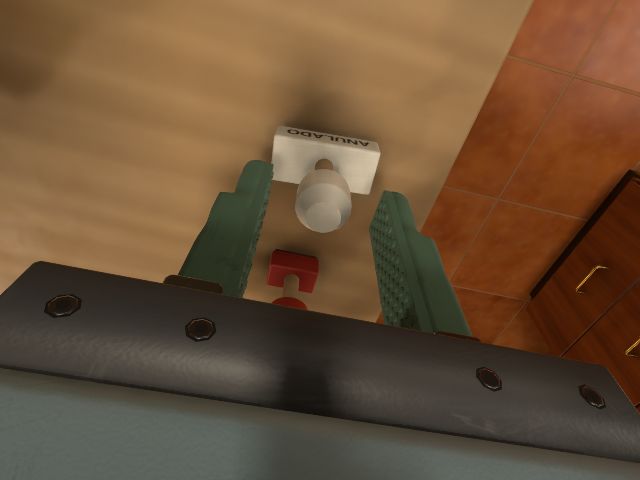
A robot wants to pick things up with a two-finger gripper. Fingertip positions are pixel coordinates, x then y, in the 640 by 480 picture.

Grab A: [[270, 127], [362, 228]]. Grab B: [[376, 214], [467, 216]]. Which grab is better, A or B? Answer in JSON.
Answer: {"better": "A", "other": "misses"}

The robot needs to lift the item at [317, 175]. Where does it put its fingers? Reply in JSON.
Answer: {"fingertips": [[275, 174], [372, 179]]}

